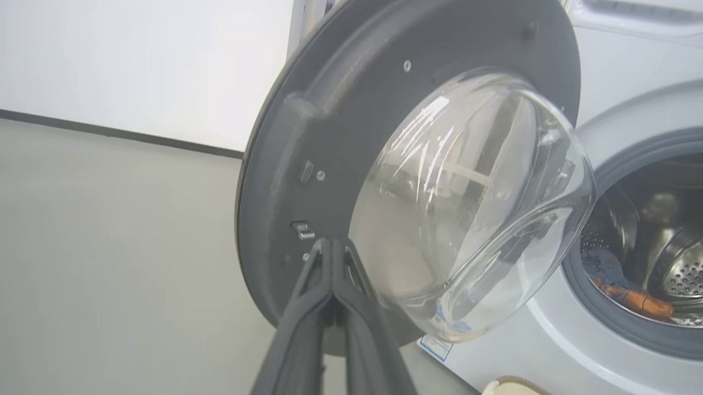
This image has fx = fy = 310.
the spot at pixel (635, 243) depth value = 69.2 centimetres
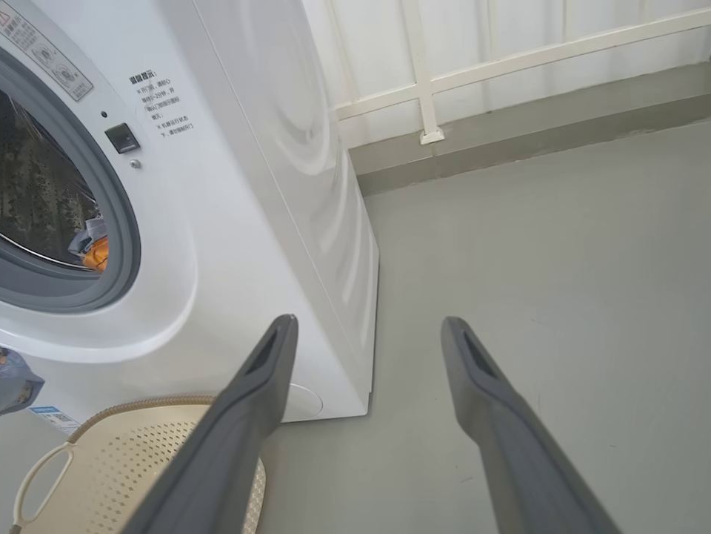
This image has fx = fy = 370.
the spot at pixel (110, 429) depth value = 51.4 centimetres
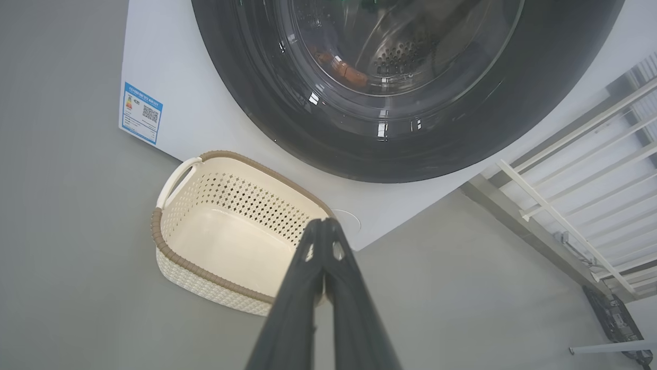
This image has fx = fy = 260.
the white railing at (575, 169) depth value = 128.0 centimetres
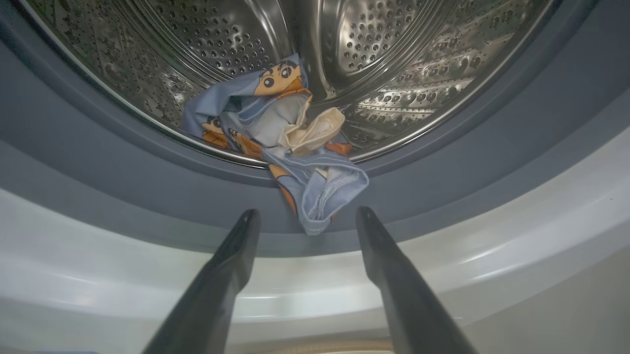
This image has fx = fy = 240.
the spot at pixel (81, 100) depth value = 12.1 centimetres
